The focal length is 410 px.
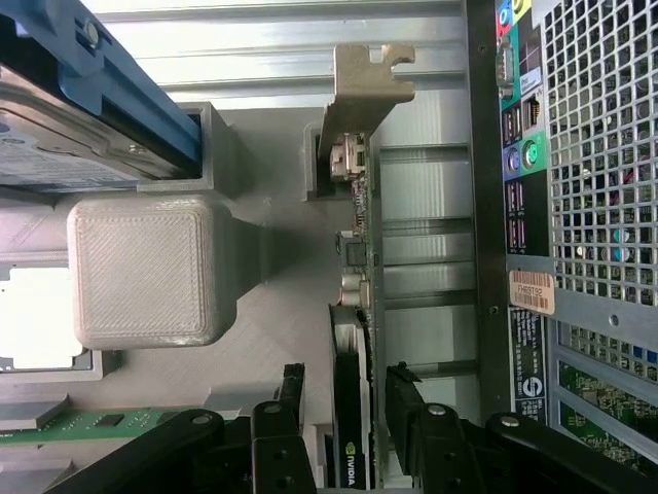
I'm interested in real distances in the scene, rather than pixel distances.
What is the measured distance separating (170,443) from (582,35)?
18.0cm

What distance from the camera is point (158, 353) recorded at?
0.214m

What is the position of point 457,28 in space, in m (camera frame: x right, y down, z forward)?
(0.071, -0.123, 0.221)

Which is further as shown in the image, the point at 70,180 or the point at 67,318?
the point at 67,318

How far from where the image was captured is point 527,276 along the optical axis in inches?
7.35

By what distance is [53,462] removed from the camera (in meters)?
0.212

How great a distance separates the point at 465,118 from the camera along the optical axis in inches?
8.70

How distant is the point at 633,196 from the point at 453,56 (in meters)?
0.135

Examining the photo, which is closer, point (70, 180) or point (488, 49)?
point (70, 180)

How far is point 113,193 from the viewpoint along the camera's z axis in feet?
0.675

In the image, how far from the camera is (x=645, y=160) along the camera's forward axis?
0.119 m

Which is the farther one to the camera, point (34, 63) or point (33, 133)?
point (33, 133)

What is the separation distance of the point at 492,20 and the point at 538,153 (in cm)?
7.9

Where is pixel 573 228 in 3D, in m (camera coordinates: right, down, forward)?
(0.093, -0.009, 0.153)

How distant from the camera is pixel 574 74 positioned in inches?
5.92

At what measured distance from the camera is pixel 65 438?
0.185 metres

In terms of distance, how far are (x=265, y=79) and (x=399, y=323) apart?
0.152 meters
